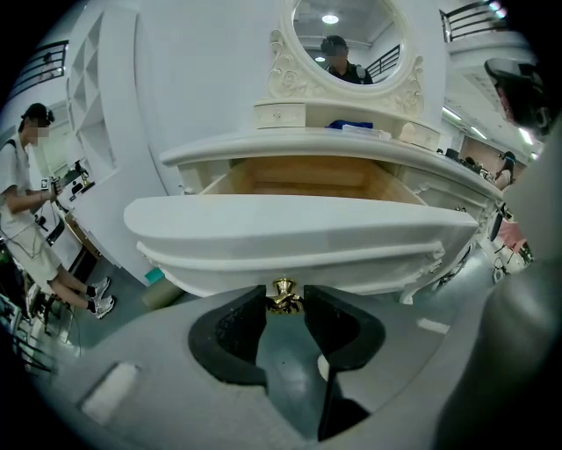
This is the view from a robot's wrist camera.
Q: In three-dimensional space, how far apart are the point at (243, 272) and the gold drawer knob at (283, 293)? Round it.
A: around 3 centimetres
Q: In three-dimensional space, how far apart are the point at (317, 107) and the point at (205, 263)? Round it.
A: around 52 centimetres
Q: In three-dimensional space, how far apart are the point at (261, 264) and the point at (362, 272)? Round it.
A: around 8 centimetres
